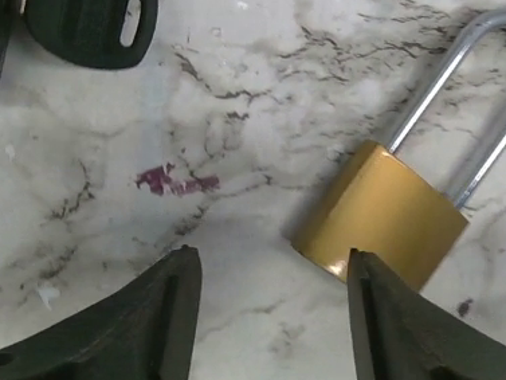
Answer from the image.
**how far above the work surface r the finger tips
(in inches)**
1.2

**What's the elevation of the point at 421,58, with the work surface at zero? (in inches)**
0.0

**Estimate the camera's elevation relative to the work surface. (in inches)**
6.1

